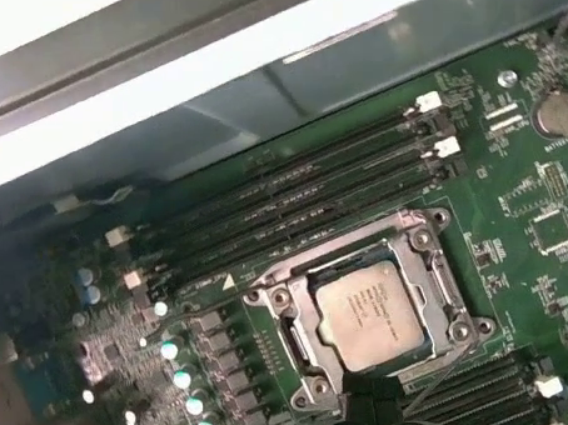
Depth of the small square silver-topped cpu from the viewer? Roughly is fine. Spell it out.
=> Two hundred twenty-six millimetres.
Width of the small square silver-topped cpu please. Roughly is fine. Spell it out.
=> Forty-four millimetres.
